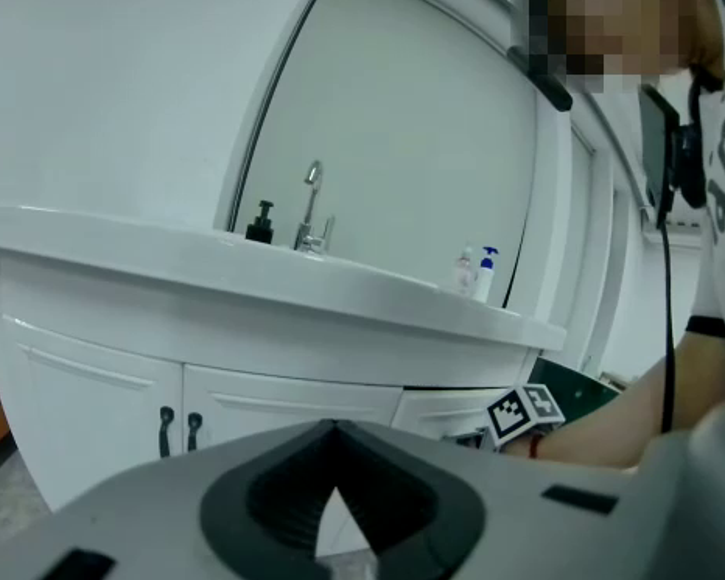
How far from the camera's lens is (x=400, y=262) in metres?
1.057

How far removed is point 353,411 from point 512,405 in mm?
218

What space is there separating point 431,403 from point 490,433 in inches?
4.12

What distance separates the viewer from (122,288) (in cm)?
17.0

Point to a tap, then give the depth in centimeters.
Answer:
(311, 202), 61.6 centimeters

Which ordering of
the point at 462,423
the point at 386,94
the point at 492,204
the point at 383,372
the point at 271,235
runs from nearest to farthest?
the point at 383,372, the point at 462,423, the point at 271,235, the point at 386,94, the point at 492,204

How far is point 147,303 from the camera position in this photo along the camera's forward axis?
7.23 inches

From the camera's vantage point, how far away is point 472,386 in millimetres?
381

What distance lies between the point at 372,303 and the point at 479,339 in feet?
0.746

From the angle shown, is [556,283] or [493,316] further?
[556,283]

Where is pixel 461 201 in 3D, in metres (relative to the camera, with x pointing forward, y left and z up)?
(1.137, -0.505, 0.454)

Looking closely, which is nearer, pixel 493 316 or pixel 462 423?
pixel 493 316

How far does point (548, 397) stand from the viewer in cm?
27.5

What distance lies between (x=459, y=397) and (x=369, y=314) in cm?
26.7

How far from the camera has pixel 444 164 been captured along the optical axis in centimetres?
106.6

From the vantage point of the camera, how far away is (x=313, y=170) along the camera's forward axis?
0.496m

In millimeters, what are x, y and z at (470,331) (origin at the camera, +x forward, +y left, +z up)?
(298, -144, -54)

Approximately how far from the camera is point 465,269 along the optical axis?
2.099 ft
